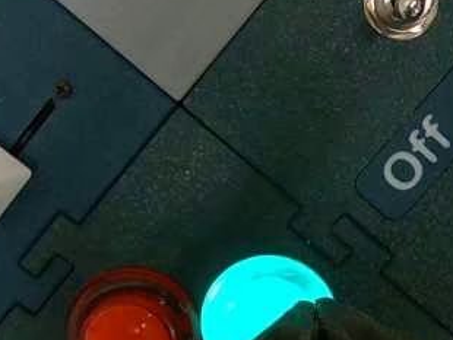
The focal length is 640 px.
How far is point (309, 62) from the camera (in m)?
0.144
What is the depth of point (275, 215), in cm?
15.1
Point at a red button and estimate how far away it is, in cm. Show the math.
Position in the image: (130, 318)
Endpoints: (69, 329), (196, 329)
Apparent span = 196 - 69 = 127 px
Real span ≈ 3.0 cm
Depth = focal length × real span / apparent span = 640 × 3.0 / 127 = 15.1 cm
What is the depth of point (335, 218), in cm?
15.2
